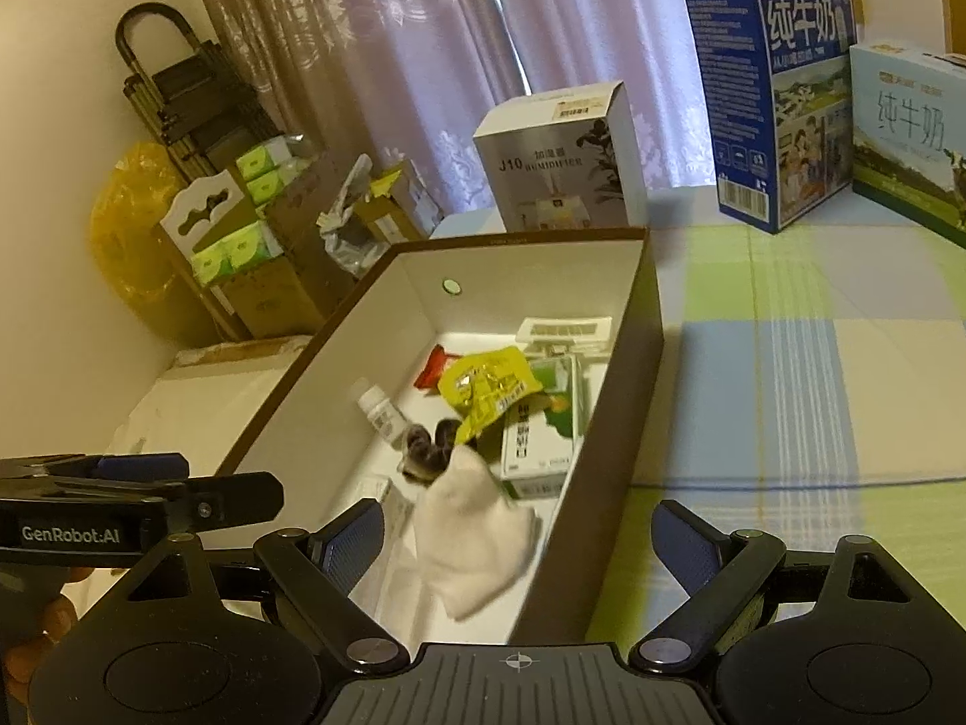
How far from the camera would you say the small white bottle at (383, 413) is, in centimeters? roughly 41 cm
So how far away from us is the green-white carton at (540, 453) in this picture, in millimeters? roughly 342 mm
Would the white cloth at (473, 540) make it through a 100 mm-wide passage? yep
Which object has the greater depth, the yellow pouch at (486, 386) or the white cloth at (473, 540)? the yellow pouch
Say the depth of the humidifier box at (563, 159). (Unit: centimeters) roughly 42 cm
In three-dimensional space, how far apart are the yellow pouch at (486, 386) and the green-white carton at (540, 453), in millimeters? roughly 80 mm
